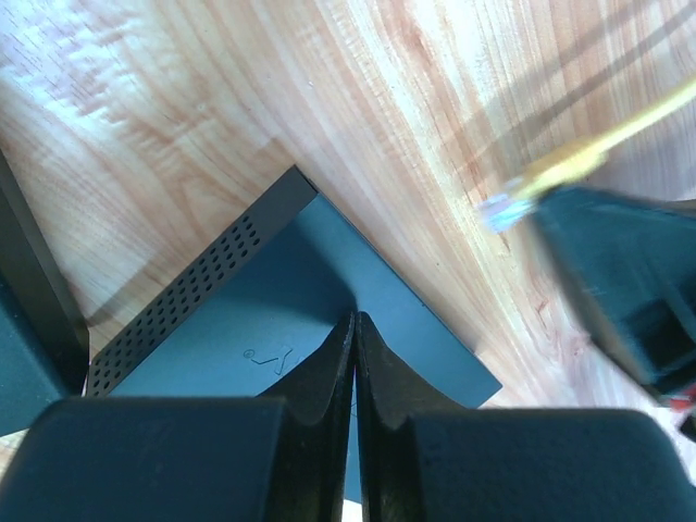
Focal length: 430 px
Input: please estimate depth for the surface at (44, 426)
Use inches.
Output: 1.3 inches
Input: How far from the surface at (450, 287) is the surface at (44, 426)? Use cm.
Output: 18.2 centimeters
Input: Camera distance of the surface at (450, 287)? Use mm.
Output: 201 millimeters
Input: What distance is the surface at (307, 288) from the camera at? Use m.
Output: 0.134 meters
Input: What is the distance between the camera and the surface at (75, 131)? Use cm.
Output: 10.9 centimeters
